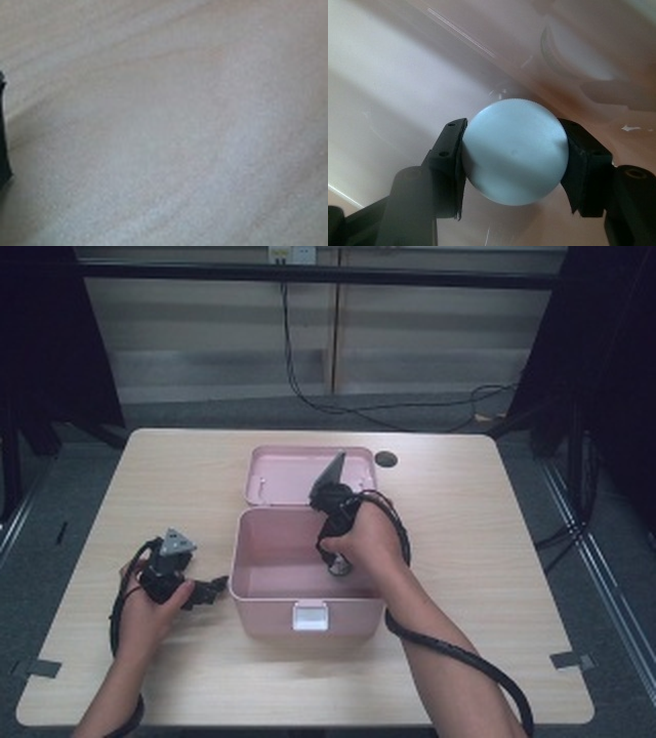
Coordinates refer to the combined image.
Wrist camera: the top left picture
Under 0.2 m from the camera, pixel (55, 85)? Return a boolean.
True
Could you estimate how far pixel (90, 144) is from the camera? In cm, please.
10.7 cm
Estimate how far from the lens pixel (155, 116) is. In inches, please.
4.3 in
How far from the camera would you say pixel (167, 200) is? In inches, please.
4.0 in
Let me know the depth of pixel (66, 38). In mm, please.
116 mm
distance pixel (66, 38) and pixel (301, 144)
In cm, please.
5.7 cm
